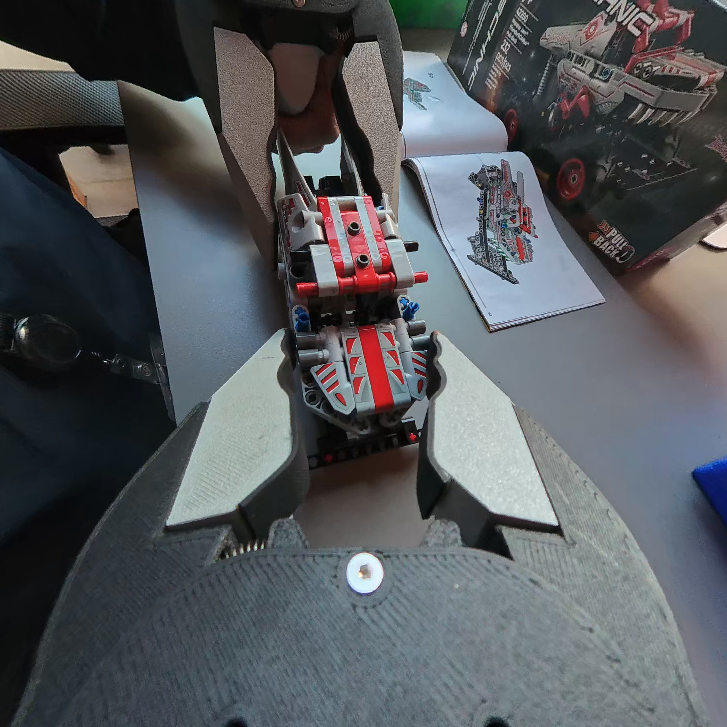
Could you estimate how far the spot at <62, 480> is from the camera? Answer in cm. about 15.4 centimetres
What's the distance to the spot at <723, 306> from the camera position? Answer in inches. about 11.6 inches
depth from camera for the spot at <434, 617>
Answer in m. about 0.045 metres
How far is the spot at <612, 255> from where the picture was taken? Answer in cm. about 28.0 centimetres
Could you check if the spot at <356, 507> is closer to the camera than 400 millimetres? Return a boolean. true
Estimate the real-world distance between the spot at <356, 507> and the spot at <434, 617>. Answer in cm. about 13.4 centimetres
